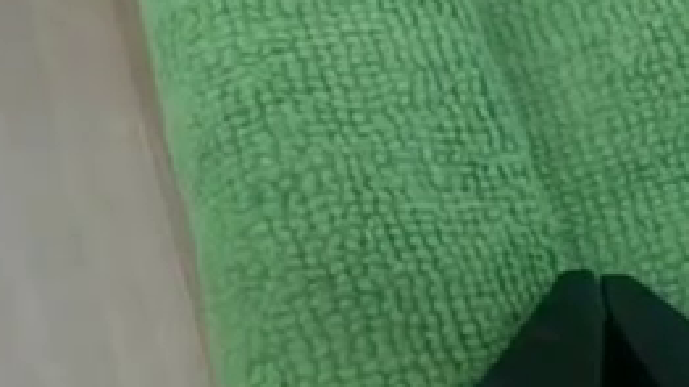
Question: So how far away from us is the spot at pixel 353,11 in this picture? Report lengths in centimeters.
Answer: It's 11.5 cm away.

Question: Estimate the real-world distance between the spot at pixel 353,11 and the spot at pixel 114,1. Report lengths in centimeters.
Answer: I'd say 4.9 cm.

Question: Judge whether the spot at pixel 545,385 lies more than 4 cm away from the camera. Write 1 for yes and 0 for no.
Answer: 1

Question: What distance is the spot at pixel 522,67 from the camera at? Report lengths in centimeters.
Answer: 12.1 cm, roughly.

Question: the depth at the spot at pixel 198,17? Report lengths in centimeters.
Answer: Depth: 11.9 cm.

